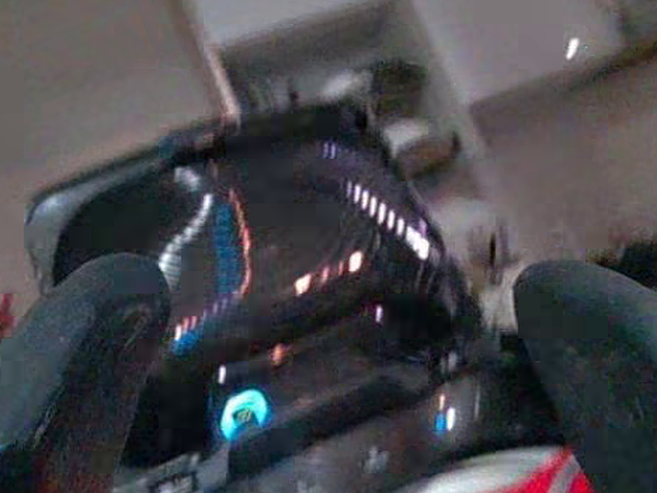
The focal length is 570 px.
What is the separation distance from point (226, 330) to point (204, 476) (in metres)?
0.157

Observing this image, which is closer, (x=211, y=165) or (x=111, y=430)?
(x=111, y=430)

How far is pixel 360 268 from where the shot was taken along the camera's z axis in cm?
68.8

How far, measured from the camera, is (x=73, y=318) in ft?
0.231

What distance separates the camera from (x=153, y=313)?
0.092 m

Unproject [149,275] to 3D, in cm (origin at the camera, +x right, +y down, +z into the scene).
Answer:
(-2.9, 0.5, 9.2)

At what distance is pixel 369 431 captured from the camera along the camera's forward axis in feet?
2.172

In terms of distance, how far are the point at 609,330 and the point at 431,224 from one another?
0.666 metres

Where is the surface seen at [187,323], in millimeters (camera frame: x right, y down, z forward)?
(-159, 87, 635)

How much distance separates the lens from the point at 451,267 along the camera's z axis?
731 millimetres

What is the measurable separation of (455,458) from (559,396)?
0.602 metres

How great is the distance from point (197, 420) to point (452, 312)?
33.2 cm

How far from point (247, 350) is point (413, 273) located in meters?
0.221

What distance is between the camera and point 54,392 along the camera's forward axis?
0.061 meters

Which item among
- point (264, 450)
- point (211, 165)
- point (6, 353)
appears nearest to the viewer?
point (6, 353)

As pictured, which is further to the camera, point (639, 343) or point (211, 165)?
point (211, 165)

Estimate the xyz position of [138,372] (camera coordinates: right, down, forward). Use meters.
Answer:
(-0.030, 0.020, 0.089)

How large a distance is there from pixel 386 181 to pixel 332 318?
20.1cm

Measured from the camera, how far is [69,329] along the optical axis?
6.9 cm

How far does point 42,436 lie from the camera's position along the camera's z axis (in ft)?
0.192

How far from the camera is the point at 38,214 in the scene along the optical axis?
2.297 feet

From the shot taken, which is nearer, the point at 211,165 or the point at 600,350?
the point at 600,350

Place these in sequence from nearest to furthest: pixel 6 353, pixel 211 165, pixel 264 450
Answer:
pixel 6 353 < pixel 264 450 < pixel 211 165
